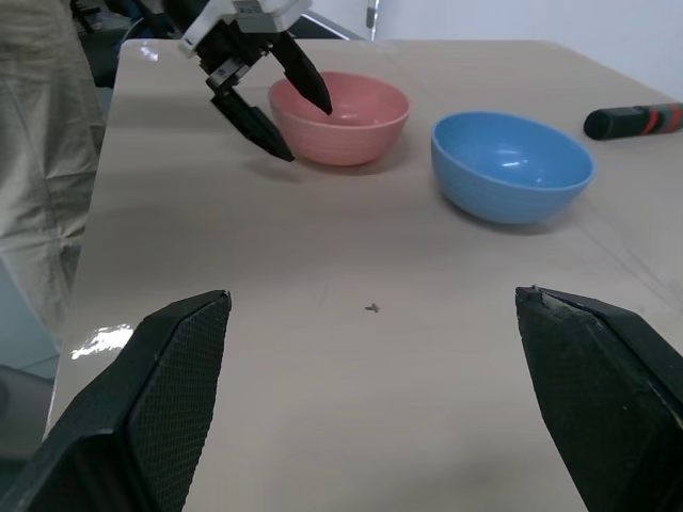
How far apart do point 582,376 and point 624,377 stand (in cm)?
1.0

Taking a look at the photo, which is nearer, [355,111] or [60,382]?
[60,382]

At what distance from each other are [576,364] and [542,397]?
0.61 inches

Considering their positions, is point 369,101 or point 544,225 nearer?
point 544,225

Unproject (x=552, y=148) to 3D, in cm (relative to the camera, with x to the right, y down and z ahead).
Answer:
(19.1, -9.4, 36.8)

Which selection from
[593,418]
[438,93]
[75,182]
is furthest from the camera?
[75,182]

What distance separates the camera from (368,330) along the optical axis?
259mm

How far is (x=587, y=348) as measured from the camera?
0.237ft

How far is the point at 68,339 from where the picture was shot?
0.24 m

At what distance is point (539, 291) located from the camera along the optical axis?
0.309 ft

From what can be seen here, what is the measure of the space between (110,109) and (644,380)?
51.1 centimetres

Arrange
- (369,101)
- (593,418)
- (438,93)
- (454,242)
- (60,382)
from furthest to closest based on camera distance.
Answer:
(438,93) > (369,101) > (454,242) > (60,382) > (593,418)

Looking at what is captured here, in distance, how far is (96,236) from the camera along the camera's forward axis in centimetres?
30.4

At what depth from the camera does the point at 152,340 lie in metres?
0.07

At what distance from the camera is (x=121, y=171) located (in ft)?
1.19

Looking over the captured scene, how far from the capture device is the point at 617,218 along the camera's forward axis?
372 mm

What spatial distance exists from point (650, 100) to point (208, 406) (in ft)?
2.48

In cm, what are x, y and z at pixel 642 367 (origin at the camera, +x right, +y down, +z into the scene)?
(4.7, 1.7, 6.4)

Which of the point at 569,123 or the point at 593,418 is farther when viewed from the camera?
the point at 569,123

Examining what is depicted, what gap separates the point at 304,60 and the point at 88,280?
0.792 feet

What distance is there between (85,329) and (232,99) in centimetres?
19.9

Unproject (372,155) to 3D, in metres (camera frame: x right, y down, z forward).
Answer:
(0.033, -0.090, 0.379)

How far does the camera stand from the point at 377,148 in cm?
37.3
